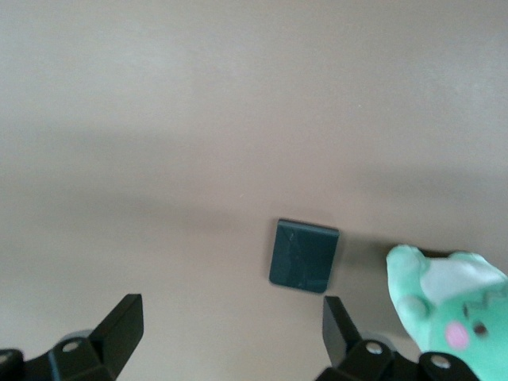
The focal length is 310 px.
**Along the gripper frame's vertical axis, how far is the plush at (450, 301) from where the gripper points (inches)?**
1.3 inches down

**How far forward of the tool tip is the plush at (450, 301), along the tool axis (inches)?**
2.6 inches

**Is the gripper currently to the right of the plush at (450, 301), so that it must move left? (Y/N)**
N

